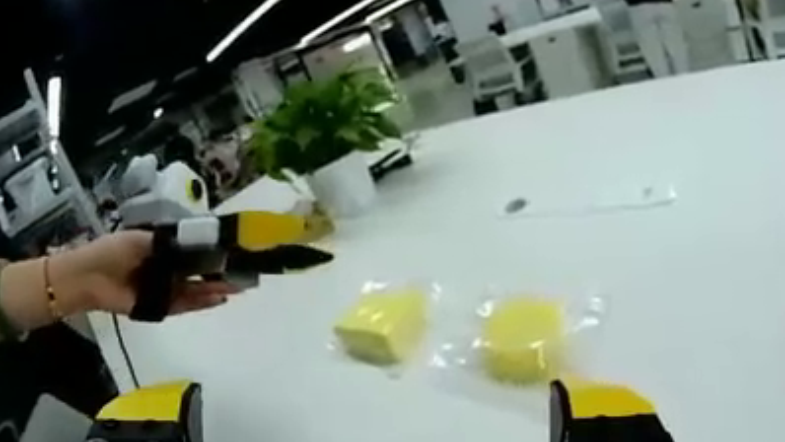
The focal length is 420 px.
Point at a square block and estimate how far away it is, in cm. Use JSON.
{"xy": [381, 324], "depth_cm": 44.6}
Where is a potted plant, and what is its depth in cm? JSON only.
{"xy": [326, 123], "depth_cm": 88.7}
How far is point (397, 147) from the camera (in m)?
1.241
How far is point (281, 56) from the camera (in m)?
5.438
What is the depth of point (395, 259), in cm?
66.8
